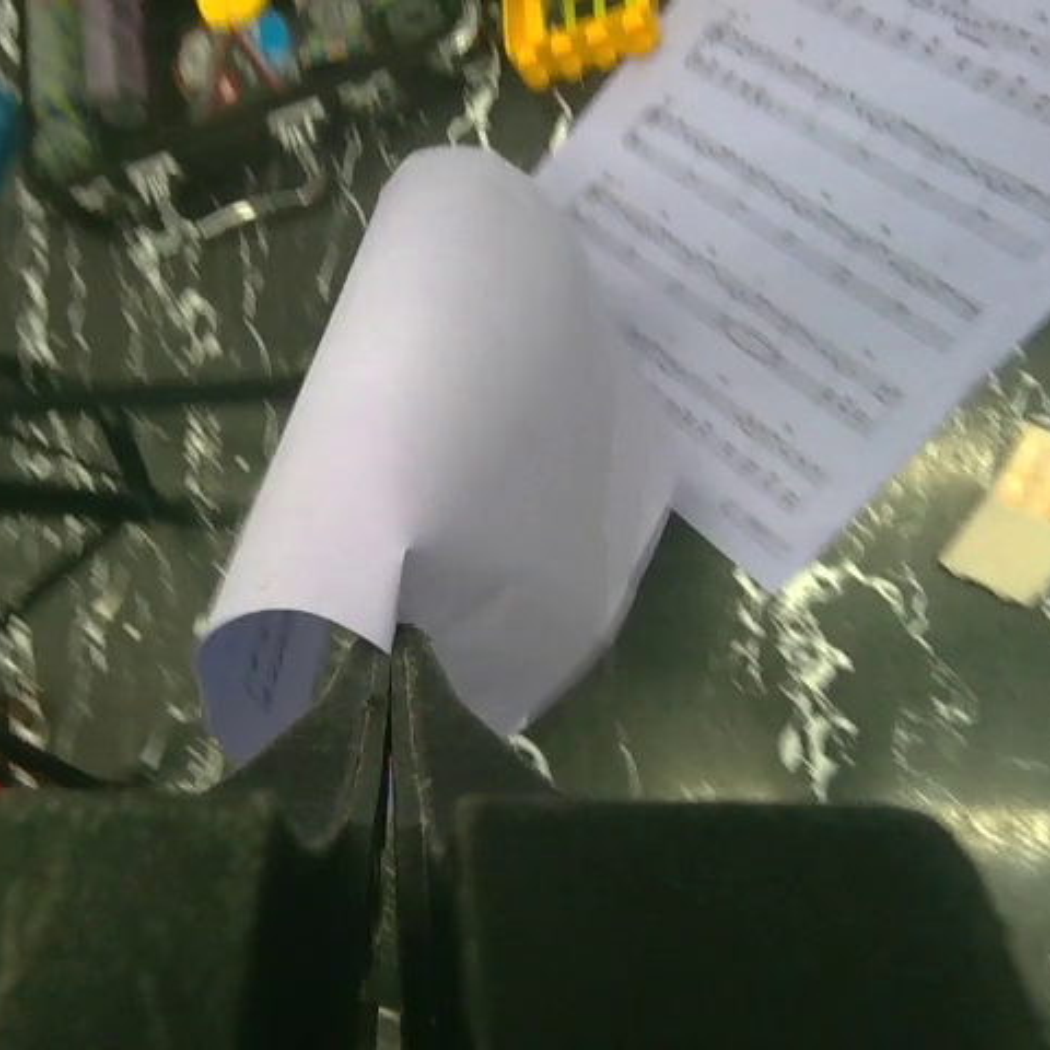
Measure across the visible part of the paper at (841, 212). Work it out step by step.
Physical size ≈ 20.0 cm
Edges: (665, 41), (996, 362)
Size in pixels = √((996 − 665)² + (362 − 41)²) = 461 px
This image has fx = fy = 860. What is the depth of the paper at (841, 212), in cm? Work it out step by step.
Distance = focal length × physical size / size in pixels = 860 × 20.0 / 461 = 37.3 cm
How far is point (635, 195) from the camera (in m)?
0.389
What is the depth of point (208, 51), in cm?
48.0
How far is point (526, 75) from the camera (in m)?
0.397
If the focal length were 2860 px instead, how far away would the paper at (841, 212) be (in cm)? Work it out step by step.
Distance = focal length × physical size / size in pixels = 2860 × 20.0 / 461 = 124.1 cm
